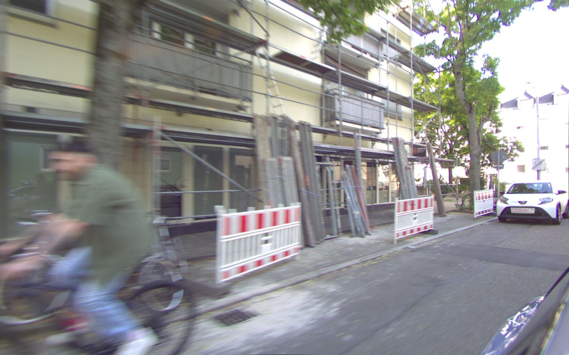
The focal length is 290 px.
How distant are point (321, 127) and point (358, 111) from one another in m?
2.29

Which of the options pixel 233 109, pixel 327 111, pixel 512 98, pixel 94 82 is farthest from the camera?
pixel 512 98

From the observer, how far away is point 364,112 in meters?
11.4

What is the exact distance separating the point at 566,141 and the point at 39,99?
53405 mm

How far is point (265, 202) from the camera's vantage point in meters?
6.35

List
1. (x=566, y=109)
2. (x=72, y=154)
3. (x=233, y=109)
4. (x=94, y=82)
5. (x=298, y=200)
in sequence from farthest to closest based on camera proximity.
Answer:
(x=566, y=109) → (x=233, y=109) → (x=298, y=200) → (x=94, y=82) → (x=72, y=154)

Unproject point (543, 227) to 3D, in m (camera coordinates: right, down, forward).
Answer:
(8.18, 1.59, 9.15)

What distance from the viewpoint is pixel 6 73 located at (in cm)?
456

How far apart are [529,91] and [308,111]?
46.8 meters

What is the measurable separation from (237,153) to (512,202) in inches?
388

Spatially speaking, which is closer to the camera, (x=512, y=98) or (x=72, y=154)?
(x=72, y=154)

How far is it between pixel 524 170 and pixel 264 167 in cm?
4968

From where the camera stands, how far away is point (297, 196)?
7.08 m

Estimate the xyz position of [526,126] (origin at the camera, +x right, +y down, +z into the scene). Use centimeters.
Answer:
(3476, -649, 4159)

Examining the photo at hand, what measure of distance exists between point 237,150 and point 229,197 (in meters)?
1.40

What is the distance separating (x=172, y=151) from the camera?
743 cm

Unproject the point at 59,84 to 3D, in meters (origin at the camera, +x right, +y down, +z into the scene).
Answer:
(-3.82, -1.49, 5.07)

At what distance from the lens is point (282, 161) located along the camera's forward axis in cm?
664

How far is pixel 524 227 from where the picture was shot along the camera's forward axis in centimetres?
914

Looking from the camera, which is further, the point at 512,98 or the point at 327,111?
the point at 512,98

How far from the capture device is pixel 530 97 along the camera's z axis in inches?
1633

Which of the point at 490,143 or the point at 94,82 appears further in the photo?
the point at 490,143

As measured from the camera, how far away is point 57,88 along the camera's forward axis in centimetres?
518
